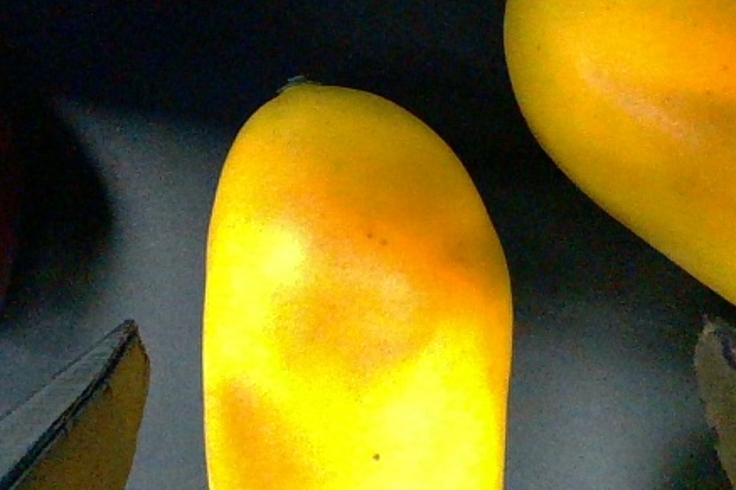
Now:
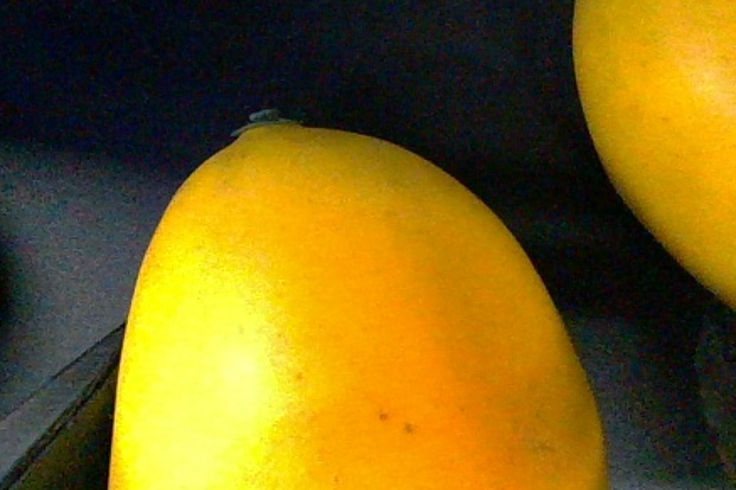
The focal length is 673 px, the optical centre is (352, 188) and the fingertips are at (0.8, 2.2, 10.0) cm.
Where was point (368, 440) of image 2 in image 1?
[360, 247]
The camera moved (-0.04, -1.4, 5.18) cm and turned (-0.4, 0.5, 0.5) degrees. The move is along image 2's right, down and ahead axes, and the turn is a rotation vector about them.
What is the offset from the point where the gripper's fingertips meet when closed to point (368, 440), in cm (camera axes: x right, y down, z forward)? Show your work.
In image 1: (360, 247)
Lens distortion: small
Without the rotation = (360, 247) rotated by (0.4, -0.5, -0.5) degrees = (355, 242)
Shift in y = 242 − 440 = -198 px
Pixels from centre = 242 − 188 = 54 px
Depth = (focal length × move down − pixels from centre × move ahead) / shift = (673 × (-1.4) − 54 × 5.18) / (-198) = (-942.2 − 279.72) / (-198) = -1221.92 / (-198) = 6.2 cm
Right of the camera = (x − centre x) × depth / focal length = (368 − 352) × 6.2 / 673 = 0.1 cm
Down from the camera = (y − centre y) × depth / focal length = (440 − 188) × 6.2 / 673 = 2.3 cm
Offset = (right, down, depth) − fingertips = (0.1, 2.3, 6.2) − (0.8, 2.2, 10.0) = (-0.7, 0.1, -3.8) cm
Between the fingers? no
